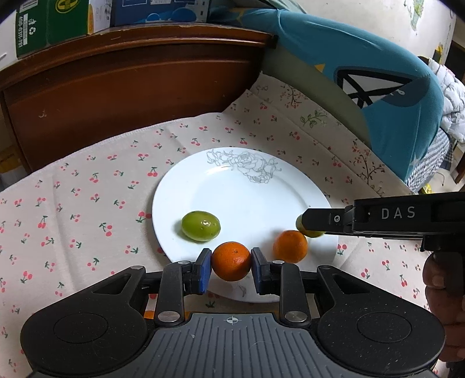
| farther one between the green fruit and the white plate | The white plate |
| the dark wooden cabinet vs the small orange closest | The small orange |
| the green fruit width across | 4cm |
